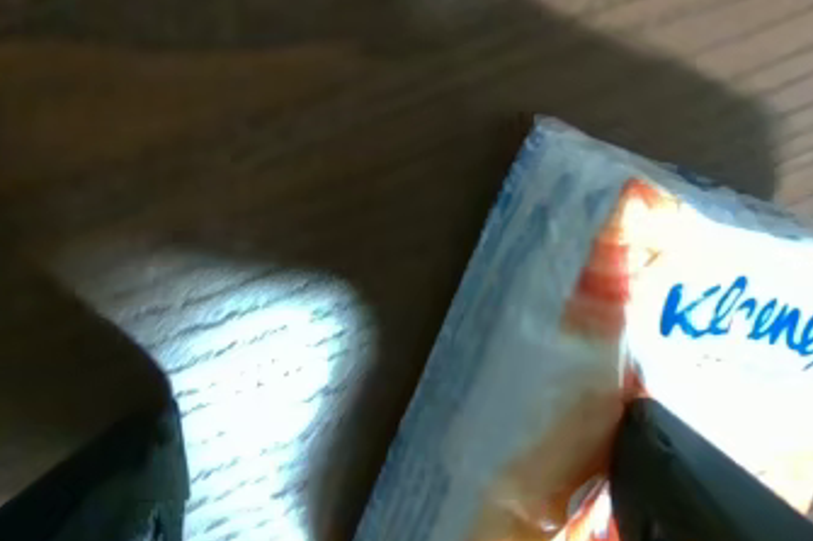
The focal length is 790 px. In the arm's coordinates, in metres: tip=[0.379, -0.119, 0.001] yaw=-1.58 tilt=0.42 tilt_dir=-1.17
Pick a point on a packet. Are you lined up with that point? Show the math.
Packet: at (654, 285)
Going straight down, the gripper lands at: (352, 388)
Offset right in the picture ≈ 0.028 m
Offset up in the picture ≈ 0.021 m
Picture right, in the arm's axes = (cos(yaw), sin(yaw)) = (cos(-1.58), sin(-1.58)) = (-0.009, -1.000)
Picture up, in the arm's axes = (-sin(yaw), cos(yaw)) = (1.000, -0.009)
Move = offset right × picture right + offset up × picture up = 0.028 × (-0.009, -1.000) + 0.021 × (1.000, -0.009) = (0.021, -0.028) m
New position = tip + move = (0.379, -0.119) + (0.021, -0.028) = (0.400, -0.147) m
Length of the move = √(0.021² + (-0.028)²) = 0.035 m
Lined up (within 0.02 m)? 0.035 ≥ 0.02, so no
